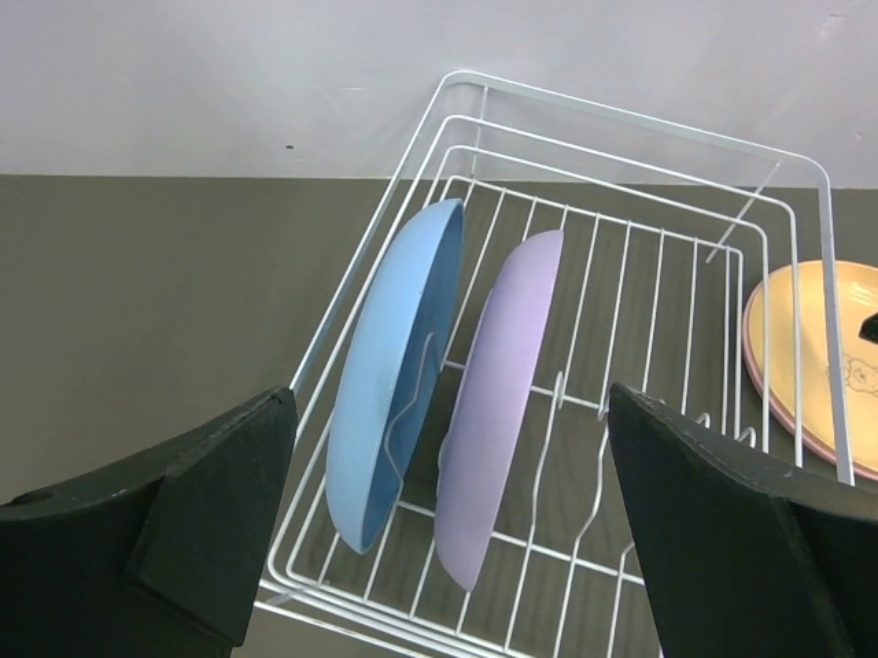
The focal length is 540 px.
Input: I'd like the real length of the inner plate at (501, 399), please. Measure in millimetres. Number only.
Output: 165
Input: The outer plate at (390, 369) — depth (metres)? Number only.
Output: 0.214
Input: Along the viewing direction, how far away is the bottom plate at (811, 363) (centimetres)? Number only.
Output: 43.9
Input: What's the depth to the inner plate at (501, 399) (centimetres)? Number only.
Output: 21.7
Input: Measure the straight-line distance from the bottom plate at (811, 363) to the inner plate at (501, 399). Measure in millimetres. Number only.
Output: 357
